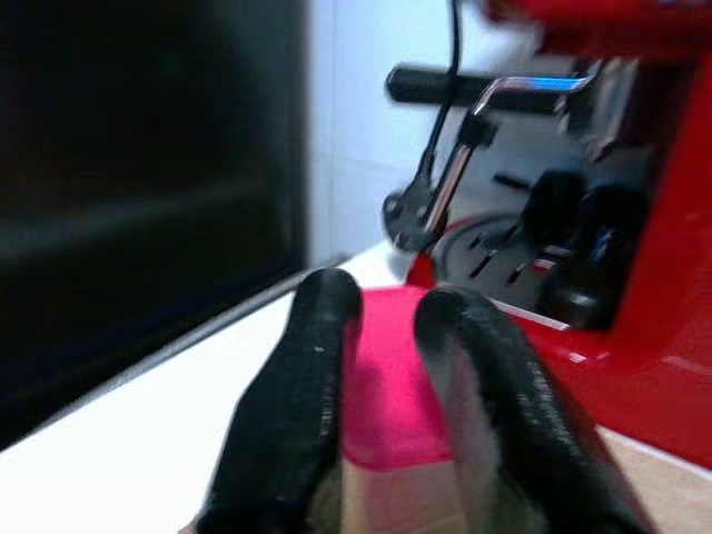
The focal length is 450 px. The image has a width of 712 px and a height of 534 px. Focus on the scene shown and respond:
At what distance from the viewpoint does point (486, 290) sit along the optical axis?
279 millimetres

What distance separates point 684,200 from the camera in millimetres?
181

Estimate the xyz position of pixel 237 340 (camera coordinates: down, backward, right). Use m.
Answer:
(0.051, -0.288, -0.078)

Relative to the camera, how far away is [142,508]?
18.2 centimetres

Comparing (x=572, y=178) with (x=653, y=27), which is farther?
(x=572, y=178)

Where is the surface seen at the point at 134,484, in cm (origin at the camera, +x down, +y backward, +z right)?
(9.6, -19.2, -9.7)

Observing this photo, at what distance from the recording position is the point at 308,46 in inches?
20.36

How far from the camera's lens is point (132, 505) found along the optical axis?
183 mm

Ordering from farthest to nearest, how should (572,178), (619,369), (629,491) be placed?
(572,178) → (619,369) → (629,491)

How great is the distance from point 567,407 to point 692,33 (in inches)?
6.86

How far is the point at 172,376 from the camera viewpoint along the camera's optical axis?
25.4 cm

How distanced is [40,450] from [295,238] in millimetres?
380

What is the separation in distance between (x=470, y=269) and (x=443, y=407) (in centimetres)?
23.0

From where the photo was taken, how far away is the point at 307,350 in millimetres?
68

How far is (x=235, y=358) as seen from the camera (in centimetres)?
27.2

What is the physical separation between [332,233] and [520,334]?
555 millimetres

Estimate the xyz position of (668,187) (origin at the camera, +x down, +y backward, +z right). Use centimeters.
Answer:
(-3.1, -18.5, 12.8)

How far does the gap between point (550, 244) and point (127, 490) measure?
319 millimetres

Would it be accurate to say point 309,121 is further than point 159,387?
Yes

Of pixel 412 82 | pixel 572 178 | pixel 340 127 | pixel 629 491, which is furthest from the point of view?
pixel 340 127

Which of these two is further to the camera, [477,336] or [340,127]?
[340,127]

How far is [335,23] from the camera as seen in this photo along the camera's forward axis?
20.30 inches

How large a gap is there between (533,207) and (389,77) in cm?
17.7
